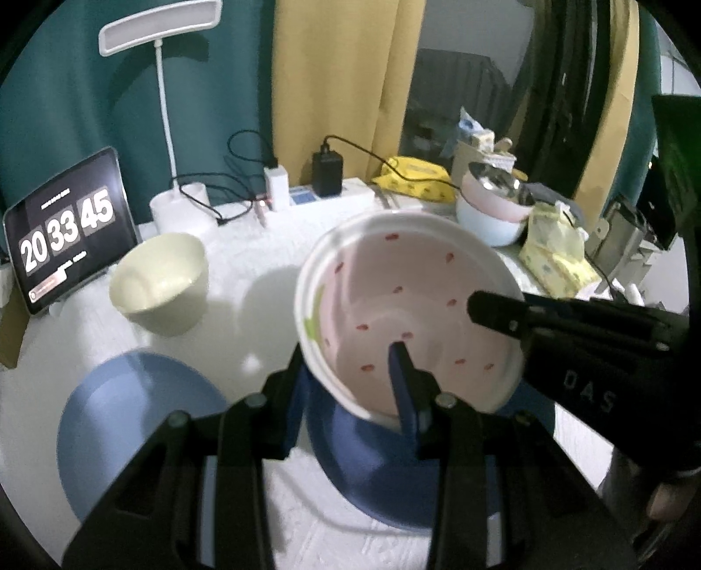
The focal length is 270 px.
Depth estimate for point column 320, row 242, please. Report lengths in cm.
13.9 cm
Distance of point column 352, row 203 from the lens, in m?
0.425 m
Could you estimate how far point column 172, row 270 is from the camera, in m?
0.278 m
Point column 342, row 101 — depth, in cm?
34.3 cm
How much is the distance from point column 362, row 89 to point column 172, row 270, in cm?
37.0 cm
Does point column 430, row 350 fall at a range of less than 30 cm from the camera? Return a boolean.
true
